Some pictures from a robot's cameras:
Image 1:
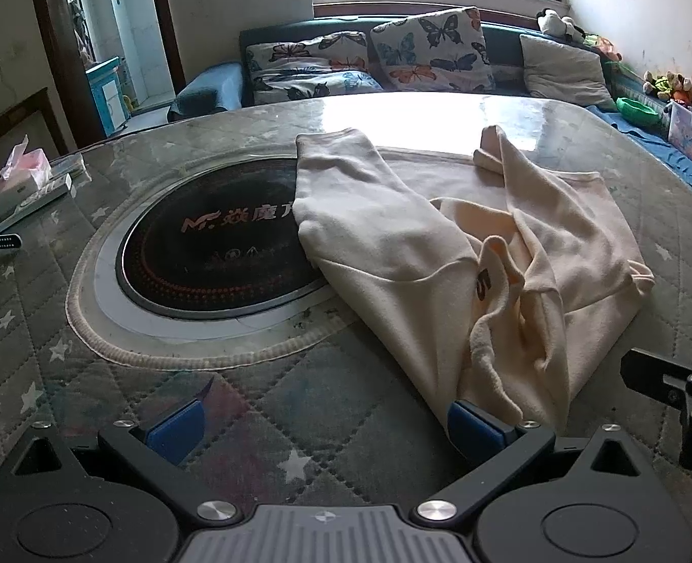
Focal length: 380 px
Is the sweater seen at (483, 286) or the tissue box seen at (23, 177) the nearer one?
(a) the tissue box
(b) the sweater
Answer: b
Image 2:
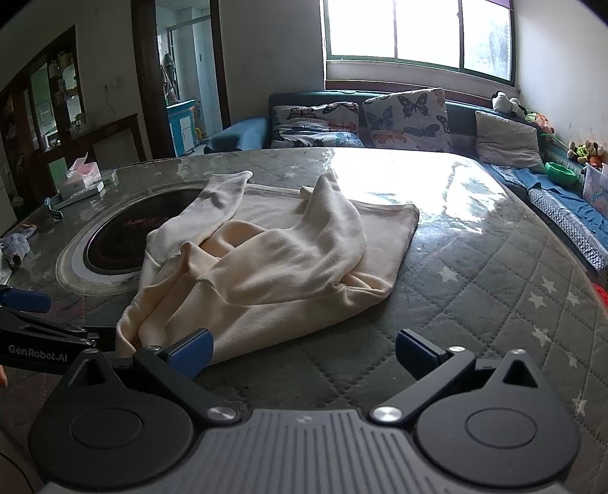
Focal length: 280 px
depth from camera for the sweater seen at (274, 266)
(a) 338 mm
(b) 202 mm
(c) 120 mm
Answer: b
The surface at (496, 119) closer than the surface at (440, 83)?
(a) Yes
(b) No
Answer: a
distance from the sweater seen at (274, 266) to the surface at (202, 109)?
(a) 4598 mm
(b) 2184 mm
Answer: a
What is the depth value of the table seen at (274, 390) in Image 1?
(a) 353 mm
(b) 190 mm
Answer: b
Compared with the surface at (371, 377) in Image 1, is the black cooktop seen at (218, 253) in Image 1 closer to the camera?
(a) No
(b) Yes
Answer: a
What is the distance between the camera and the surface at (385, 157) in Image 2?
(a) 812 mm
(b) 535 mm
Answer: b
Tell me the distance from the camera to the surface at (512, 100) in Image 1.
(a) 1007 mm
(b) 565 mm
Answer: b
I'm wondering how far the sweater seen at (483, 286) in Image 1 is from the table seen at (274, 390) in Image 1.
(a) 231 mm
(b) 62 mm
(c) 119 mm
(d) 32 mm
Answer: c
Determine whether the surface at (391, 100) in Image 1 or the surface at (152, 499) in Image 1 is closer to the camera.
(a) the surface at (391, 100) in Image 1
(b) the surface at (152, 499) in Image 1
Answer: b
